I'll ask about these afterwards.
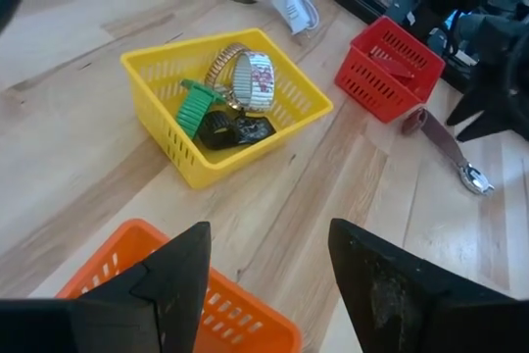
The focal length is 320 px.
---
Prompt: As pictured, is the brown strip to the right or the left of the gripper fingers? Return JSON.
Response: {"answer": "left"}

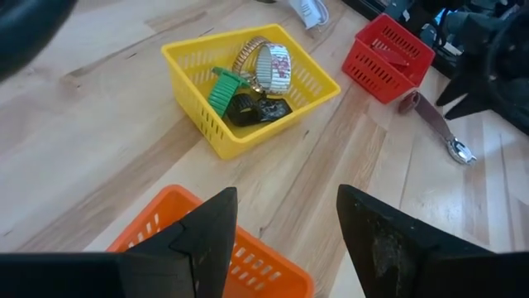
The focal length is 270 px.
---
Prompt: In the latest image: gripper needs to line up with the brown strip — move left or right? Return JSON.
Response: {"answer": "left"}

